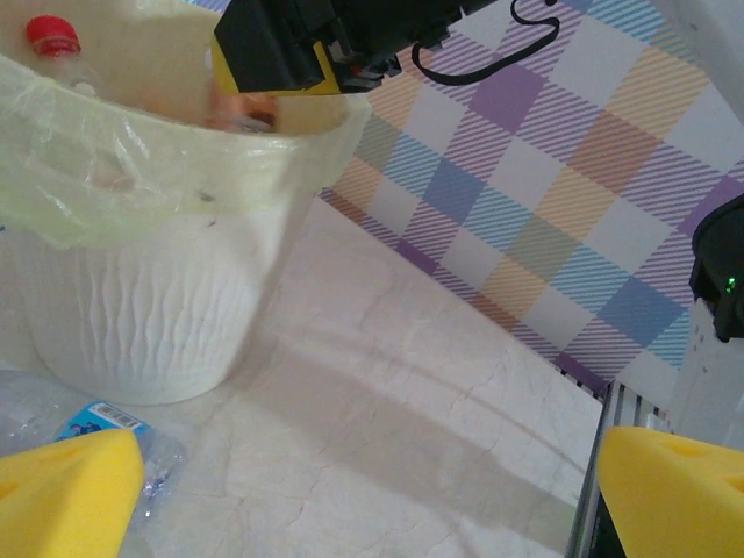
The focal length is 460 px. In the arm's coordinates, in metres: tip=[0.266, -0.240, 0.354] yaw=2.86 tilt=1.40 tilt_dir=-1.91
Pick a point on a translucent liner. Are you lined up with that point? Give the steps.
Translucent liner: pixel (105, 174)
Spot straight below the gripper: below the picture
Offset right in the picture ≈ -0.128 m
Offset up in the picture ≈ 0.176 m
Picture right, in the arm's axes = (cos(yaw), sin(yaw)) = (cos(2.86), sin(2.86)) = (-0.961, 0.278)
Picture up, in the arm's axes = (-sin(yaw), cos(yaw)) = (-0.278, -0.961)
Move = offset right × picture right + offset up × picture up = -0.128 × (-0.961, 0.278) + 0.176 × (-0.278, -0.961) = (0.074, -0.205) m
New position = tip + move = (0.266, -0.240) + (0.074, -0.205) = (0.340, -0.445) m
Distance to move = √(0.074² + (-0.205)²) = 0.218 m
Lined up (within 0.02 m)? 0.218 ≥ 0.02, so no
